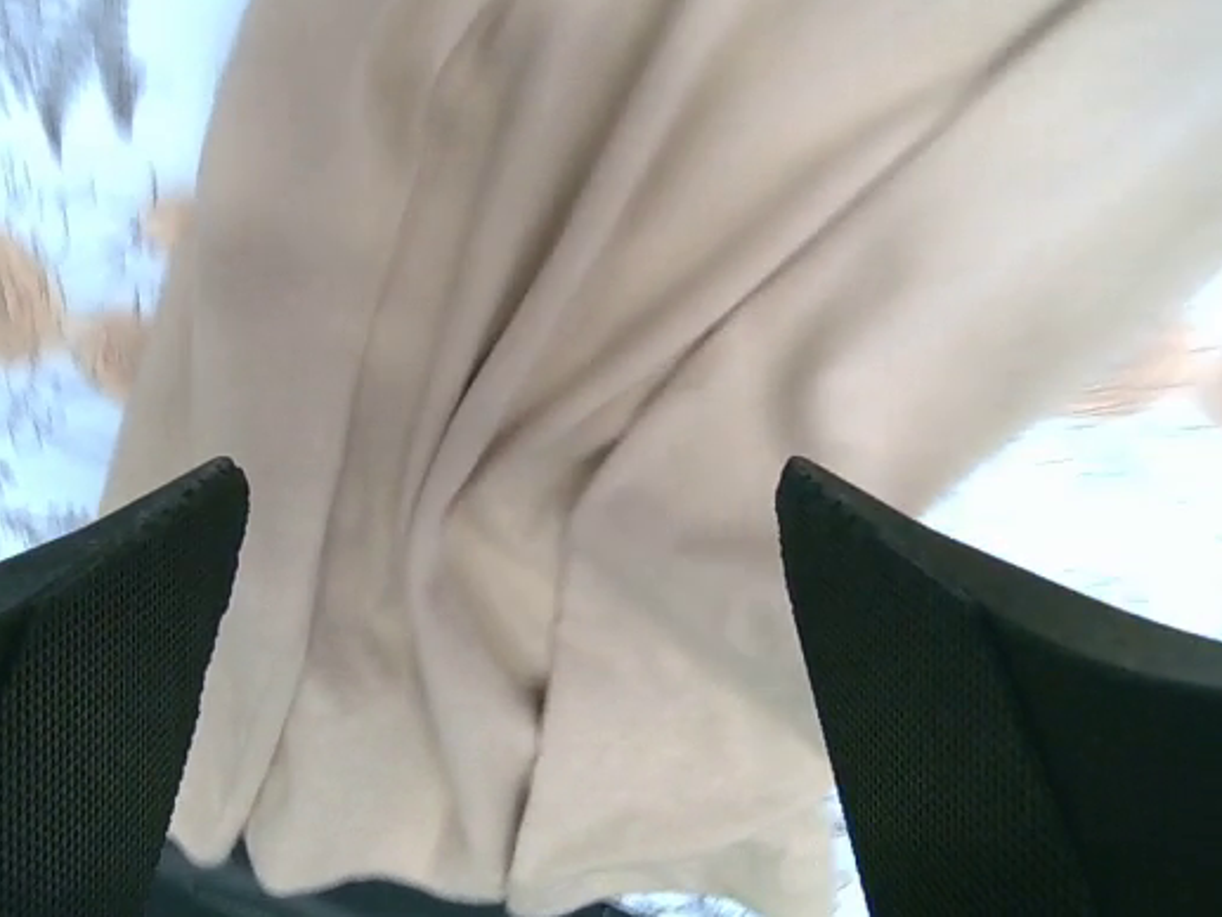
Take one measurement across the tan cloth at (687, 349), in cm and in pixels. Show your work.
True size ≈ 24.9 cm
Opposite edges: (150, 349), (1109, 349)
Size in pixels = 1109 - 150 = 959 px
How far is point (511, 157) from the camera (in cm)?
22.3
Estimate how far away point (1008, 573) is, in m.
0.096
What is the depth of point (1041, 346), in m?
0.235
